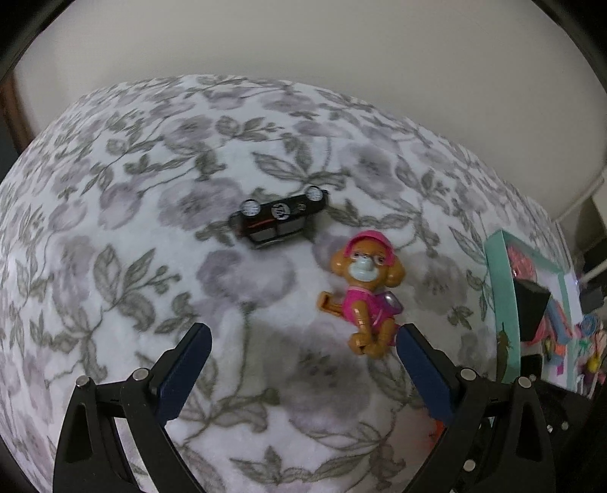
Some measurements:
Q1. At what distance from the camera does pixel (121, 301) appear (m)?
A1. 0.125 m

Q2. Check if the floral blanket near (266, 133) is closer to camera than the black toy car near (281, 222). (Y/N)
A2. N

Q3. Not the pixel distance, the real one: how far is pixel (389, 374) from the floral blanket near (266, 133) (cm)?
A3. 25.1 cm

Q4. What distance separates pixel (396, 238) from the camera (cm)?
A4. 18.7 cm

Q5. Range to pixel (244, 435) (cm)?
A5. 10.6 cm

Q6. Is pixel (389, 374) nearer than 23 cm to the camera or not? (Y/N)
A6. Y

